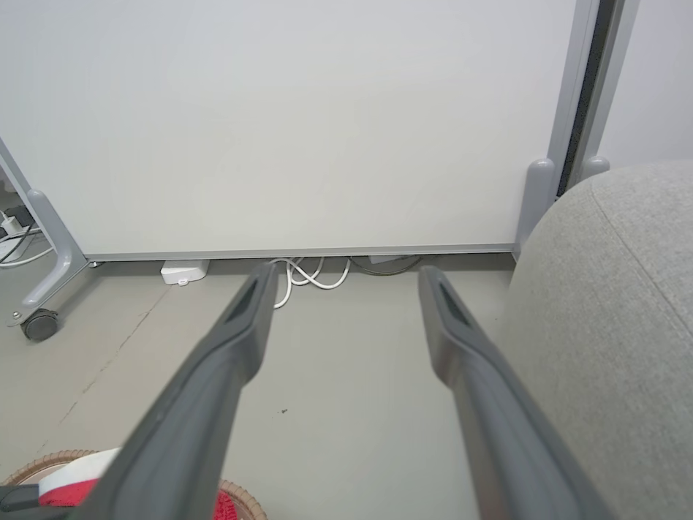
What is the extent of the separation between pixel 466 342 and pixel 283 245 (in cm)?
67.5

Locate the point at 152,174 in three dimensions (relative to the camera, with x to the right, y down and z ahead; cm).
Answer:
(-36.2, -15.9, 66.5)

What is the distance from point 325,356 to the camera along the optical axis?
60.7 cm

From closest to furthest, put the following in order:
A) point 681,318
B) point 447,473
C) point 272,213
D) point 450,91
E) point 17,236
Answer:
point 681,318, point 447,473, point 450,91, point 272,213, point 17,236

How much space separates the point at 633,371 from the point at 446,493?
32.7 centimetres

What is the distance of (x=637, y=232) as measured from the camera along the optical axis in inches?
9.23

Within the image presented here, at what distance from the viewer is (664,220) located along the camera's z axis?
0.23 metres

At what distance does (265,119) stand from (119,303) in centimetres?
53.2

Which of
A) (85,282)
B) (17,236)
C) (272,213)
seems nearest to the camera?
(272,213)

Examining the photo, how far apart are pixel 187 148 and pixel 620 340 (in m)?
0.65

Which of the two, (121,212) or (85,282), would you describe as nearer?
(121,212)

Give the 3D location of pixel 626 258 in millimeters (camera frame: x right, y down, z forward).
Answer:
(182, -1, 227)

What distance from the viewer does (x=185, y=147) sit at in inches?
24.52

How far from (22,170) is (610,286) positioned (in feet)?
3.15

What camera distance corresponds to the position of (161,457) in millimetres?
57

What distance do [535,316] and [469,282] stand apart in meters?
0.41

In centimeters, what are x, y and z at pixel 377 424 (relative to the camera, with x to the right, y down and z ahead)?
(4.3, 23.2, 50.3)

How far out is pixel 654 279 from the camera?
7.99 inches

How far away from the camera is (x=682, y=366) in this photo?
16.4 cm

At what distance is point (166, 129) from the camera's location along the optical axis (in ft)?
1.98

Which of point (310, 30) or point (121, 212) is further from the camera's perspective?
point (121, 212)

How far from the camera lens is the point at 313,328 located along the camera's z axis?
662 mm
